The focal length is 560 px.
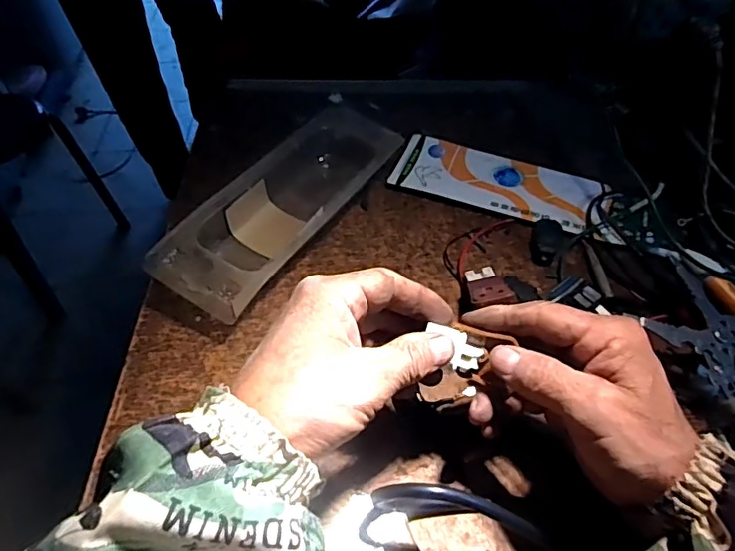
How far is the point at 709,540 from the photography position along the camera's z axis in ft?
0.82

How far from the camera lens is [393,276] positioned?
0.31 m

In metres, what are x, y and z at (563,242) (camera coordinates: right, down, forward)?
(0.172, -0.029, 0.486)

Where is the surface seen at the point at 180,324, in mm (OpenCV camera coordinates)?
(-140, 37, 424)

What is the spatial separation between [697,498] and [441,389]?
17.3cm

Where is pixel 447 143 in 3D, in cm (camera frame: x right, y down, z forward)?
(8.2, -13.5, 57.0)

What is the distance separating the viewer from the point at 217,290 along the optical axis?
1.351 feet

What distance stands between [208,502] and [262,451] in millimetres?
29

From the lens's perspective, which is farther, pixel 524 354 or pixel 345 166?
pixel 345 166

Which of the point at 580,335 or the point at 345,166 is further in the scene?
the point at 345,166

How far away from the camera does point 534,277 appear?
46.2 cm

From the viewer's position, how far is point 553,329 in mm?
302

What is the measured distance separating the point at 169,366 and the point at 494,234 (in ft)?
0.94

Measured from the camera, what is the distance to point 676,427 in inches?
10.65

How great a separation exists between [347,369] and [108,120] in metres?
2.11

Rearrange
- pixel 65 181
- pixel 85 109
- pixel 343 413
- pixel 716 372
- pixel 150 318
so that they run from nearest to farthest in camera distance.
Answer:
pixel 343 413
pixel 716 372
pixel 150 318
pixel 65 181
pixel 85 109

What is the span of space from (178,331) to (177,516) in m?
0.23

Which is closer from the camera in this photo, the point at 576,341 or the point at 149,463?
the point at 149,463

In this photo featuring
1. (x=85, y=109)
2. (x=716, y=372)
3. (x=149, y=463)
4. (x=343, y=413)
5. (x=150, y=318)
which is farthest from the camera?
(x=85, y=109)

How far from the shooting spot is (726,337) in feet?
1.24

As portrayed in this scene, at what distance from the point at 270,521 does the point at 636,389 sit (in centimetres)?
18.4

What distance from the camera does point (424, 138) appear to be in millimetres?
575

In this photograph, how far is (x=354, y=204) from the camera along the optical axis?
1.689 feet
